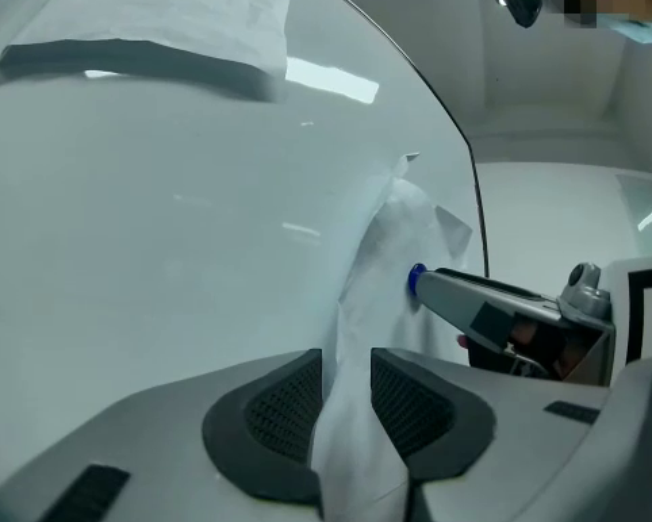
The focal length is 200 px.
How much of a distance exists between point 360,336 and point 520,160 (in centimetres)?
206.8

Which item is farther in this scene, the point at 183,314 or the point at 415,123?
the point at 415,123

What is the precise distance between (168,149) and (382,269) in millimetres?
149

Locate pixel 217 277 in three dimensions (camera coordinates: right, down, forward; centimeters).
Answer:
(-4.9, 0.8, 8.7)

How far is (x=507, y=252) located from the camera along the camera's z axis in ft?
3.273

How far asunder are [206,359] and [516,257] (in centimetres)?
150.5

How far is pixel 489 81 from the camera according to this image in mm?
1187

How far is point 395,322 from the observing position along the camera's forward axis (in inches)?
5.88

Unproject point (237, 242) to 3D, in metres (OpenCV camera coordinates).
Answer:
(-0.042, -0.008, 0.094)

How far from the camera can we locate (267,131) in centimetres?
10.9

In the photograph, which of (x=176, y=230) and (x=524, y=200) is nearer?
(x=176, y=230)

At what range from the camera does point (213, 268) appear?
0.087m

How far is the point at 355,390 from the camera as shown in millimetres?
119

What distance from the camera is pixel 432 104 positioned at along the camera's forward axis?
0.314m

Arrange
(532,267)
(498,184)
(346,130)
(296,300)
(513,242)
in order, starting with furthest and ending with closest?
(498,184) > (513,242) > (532,267) > (346,130) > (296,300)

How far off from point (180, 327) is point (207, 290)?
0.020 meters

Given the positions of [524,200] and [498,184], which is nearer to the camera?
[524,200]

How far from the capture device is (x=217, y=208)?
0.296ft

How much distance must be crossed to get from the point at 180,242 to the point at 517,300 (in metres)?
0.171

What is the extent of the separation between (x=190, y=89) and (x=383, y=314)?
0.188 metres

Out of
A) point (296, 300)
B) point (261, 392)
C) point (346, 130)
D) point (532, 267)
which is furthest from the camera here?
point (532, 267)

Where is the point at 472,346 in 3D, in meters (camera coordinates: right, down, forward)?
(0.095, 0.059, 0.110)

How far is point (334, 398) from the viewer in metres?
0.110
